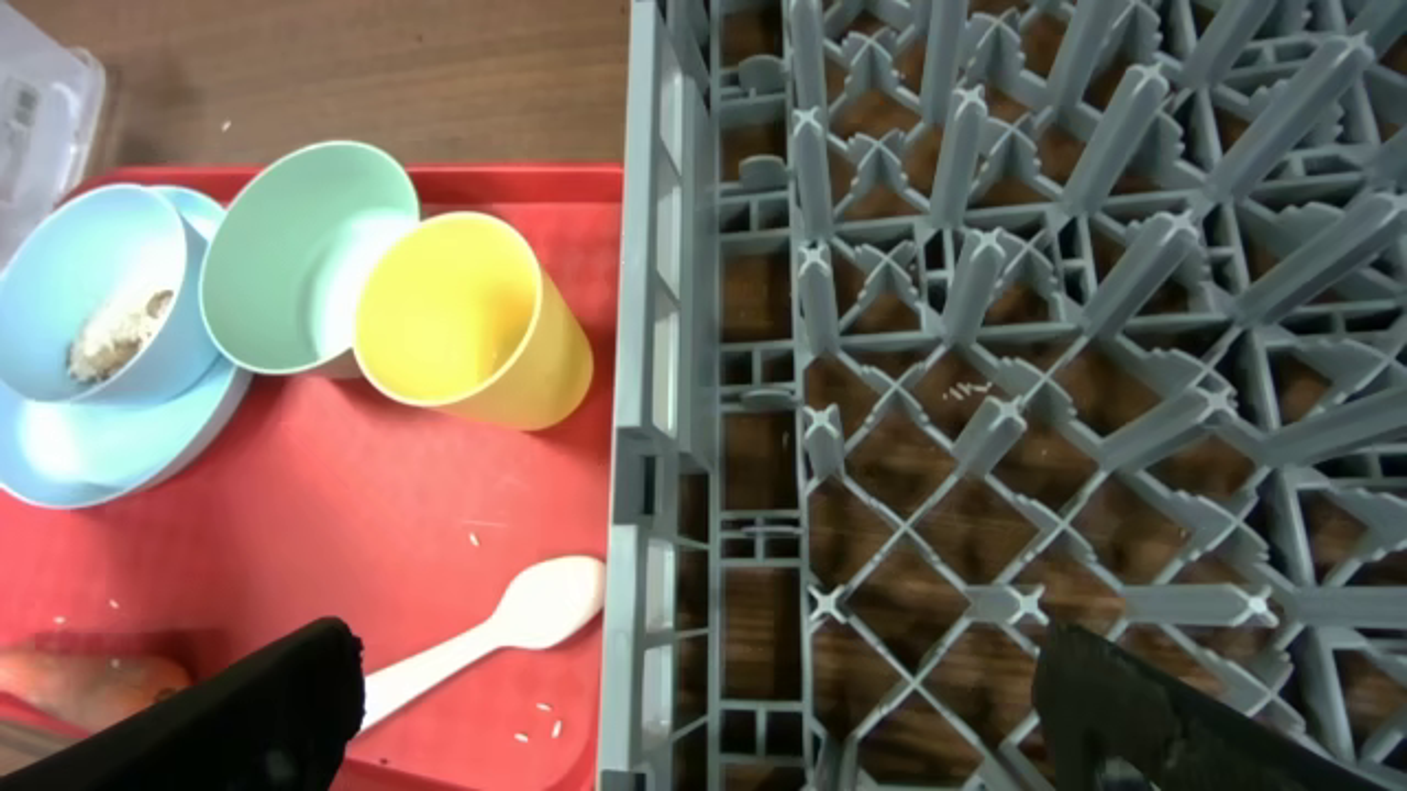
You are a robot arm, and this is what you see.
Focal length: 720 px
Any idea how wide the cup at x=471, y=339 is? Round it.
4 inches

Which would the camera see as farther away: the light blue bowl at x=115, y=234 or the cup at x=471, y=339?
The light blue bowl

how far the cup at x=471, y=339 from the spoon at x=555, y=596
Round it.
5 inches

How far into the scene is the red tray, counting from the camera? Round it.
14 inches

